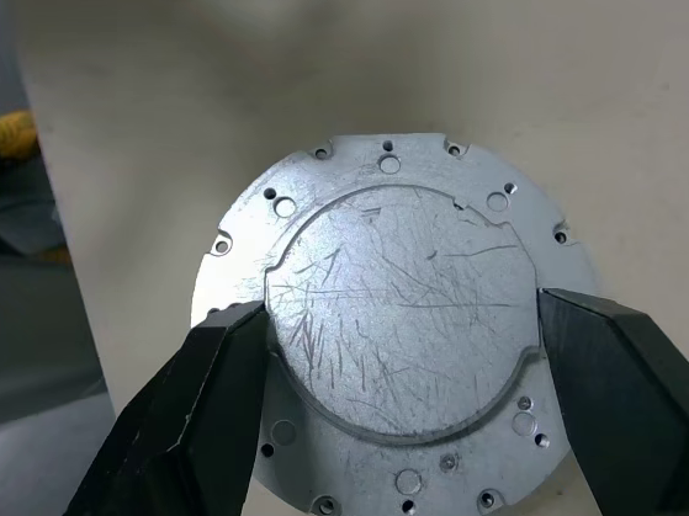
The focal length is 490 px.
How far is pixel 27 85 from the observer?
0.519ft

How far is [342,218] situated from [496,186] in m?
0.036

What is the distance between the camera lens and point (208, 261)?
10.7 centimetres

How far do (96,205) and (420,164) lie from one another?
0.330ft

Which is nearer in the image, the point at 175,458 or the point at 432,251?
the point at 175,458

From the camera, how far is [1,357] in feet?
0.736

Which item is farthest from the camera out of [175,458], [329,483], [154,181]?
[154,181]

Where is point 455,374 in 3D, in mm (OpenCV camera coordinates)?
(22, 23, 95)

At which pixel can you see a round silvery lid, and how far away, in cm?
[397,320], 9.8 cm

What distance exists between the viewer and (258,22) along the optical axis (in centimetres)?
16.4

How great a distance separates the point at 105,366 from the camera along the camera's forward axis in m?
0.137

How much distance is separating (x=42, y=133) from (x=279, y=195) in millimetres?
96

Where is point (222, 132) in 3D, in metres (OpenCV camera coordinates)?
(-0.039, -0.040, 0.155)

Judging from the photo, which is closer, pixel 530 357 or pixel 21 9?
pixel 530 357

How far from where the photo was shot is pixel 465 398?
9.4 centimetres

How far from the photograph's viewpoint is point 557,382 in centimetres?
9.1

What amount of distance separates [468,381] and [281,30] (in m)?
0.131

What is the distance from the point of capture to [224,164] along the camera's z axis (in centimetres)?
15.2
